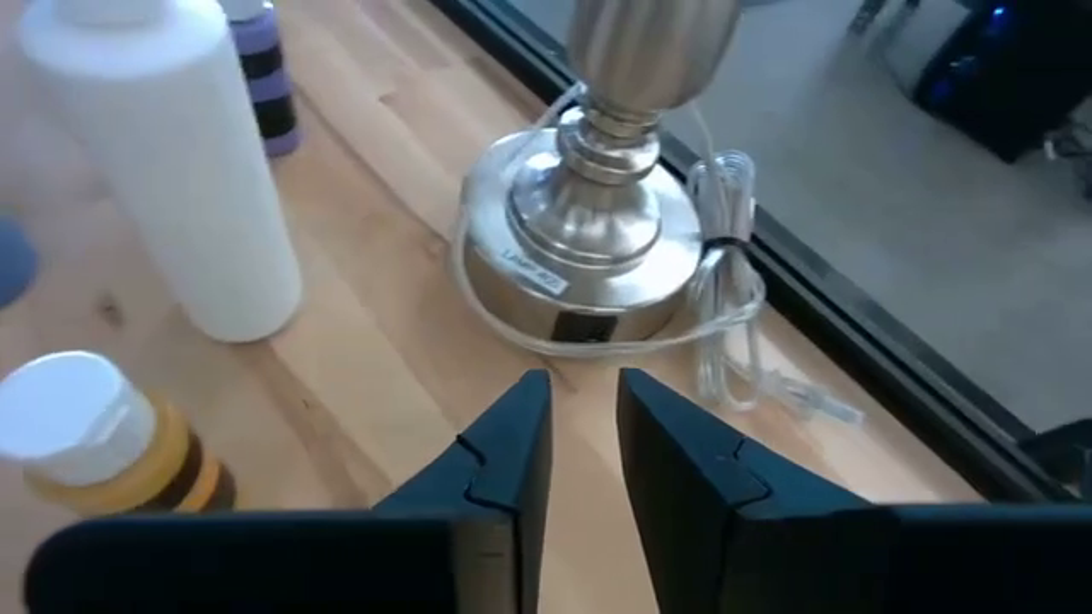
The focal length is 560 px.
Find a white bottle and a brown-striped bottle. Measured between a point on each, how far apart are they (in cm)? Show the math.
White bottle: at (133, 62), depth ≈ 14.0 cm
Brown-striped bottle: at (111, 454), depth ≈ 13.0 cm
Gap in the image plane ≈ 9.7 cm
Depth gap = 14.0 - 13.0 = 1.0 cm
Total distance = sqrt(gap in the image plane^2 + depth gap^2) = sqrt(9.7^2 + 1.0^2) = 9.8 cm
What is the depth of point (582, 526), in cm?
22.6
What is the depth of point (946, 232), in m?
1.744
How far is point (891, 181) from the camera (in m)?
1.855
